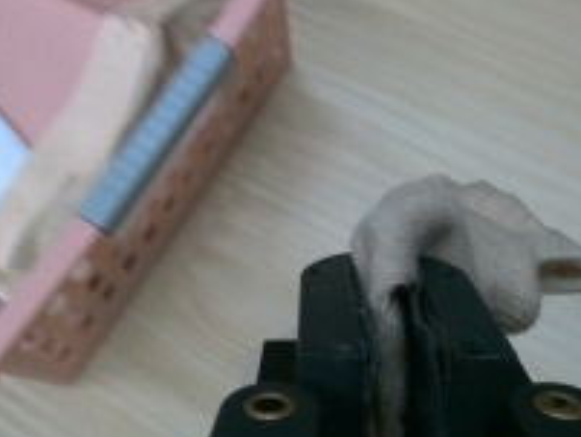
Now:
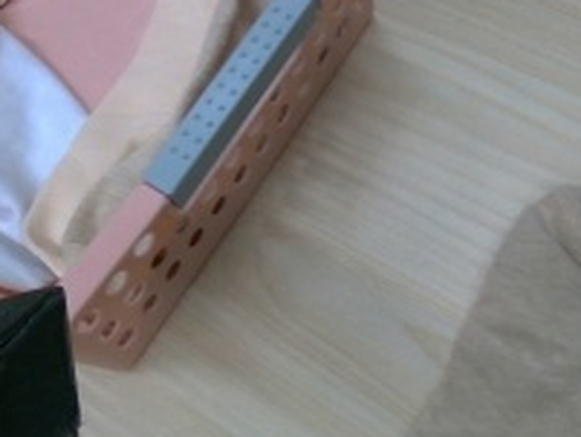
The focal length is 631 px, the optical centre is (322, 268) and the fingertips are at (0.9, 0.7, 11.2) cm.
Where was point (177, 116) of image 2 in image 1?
[109, 152]
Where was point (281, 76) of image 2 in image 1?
[204, 117]
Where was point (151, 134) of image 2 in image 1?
[88, 168]
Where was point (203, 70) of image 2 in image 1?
[133, 112]
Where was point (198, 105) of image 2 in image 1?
[126, 144]
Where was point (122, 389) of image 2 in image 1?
[63, 401]
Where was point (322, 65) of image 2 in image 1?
[244, 104]
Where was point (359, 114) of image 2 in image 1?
[279, 148]
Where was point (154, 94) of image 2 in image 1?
[91, 130]
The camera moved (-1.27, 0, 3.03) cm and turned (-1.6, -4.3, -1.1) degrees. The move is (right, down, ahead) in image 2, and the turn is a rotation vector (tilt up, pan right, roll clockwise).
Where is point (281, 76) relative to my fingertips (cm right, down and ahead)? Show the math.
In image 1: (204, 117)
Lens distortion: small
Without the rotation = (204, 117) rotated by (1.6, 4.3, 1.1) degrees = (255, 98)
Parallax in x = 255 - 281 = -26 px
Pixels from centre = 255 - 322 = -67 px
Depth = (focal length × move right - pixels from centre × move ahead) / parallax = (631 × (-1.27) - (-67) × 3.03) / (-26) = (-801.37 - (-203.01)) / (-26) = -598.36 / (-26) = 23.0 cm
Right of the camera = (x - centre x) × depth / focal length = (281 - 322) × 23.0 / 631 = -1.5 cm
Down from the camera = (y - centre y) × depth / focal length = (76 - 268) × 23.0 / 631 = -7.0 cm
From the fingertips = (right, down, depth) - fingertips = (-1.5, -7.0, 23.0) - (0.9, 0.7, 11.2) = (-2.4, -7.7, 11.8) cm
Between the fingers? no
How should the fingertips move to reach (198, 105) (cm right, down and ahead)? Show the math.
In image 1: (126, 144)
Lens distortion: small
Without the rotation = (126, 144) rotated by (1.6, 4.3, 1.1) degrees = (178, 125)
Parallax in x = 178 - 198 = -20 px
Pixels from centre = 178 - 322 = -144 px
Depth = (focal length × move right - pixels from centre × move ahead) / parallax = (631 × (-1.27) - (-144) × 3.03) / (-20) = (-801.37 - (-436.32)) / (-20) = -365.05 / (-20) = 18.3 cm
Right of the camera = (x - centre x) × depth / focal length = (198 - 322) × 18.3 / 631 = -3.6 cm
Down from the camera = (y - centre y) × depth / focal length = (105 - 268) × 18.3 / 631 = -4.7 cm
From the fingertips = (right, down, depth) - fingertips = (-3.6, -4.7, 18.3) - (0.9, 0.7, 11.2) = (-4.5, -5.4, 7.1) cm
Between the fingers? no
